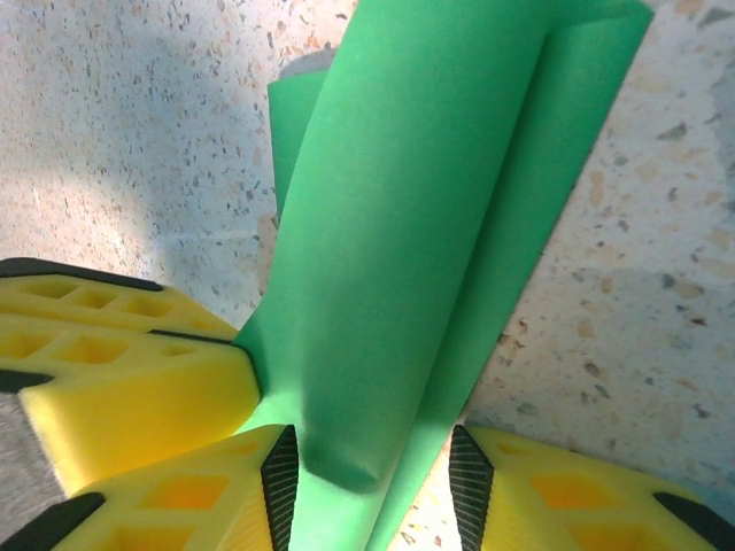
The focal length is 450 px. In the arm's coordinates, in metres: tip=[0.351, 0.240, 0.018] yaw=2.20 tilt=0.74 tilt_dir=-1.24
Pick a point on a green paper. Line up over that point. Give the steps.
Green paper: at (399, 274)
Spot straight below the gripper: (375, 447)
Error right in the image ≈ 0.010 m
Error up in the image ≈ 0.040 m
Image right, in the arm's axes = (cos(yaw), sin(yaw)) = (cos(2.20), sin(2.20)) = (-0.589, 0.808)
Image up, in the arm's axes = (-sin(yaw), cos(yaw)) = (-0.808, -0.589)
Move = error right · image right + error up · image up = 0.010 · (-0.589, 0.808) + 0.040 · (-0.808, -0.589) = (-0.038, -0.015) m
New position = tip + move = (0.351, 0.240) + (-0.038, -0.015) = (0.313, 0.225) m
Length of the move = √((-0.038)² + (-0.015)²) = 0.041 m
Lined up before the move (within 0.02 m)? 0.041 ≥ 0.02, so no
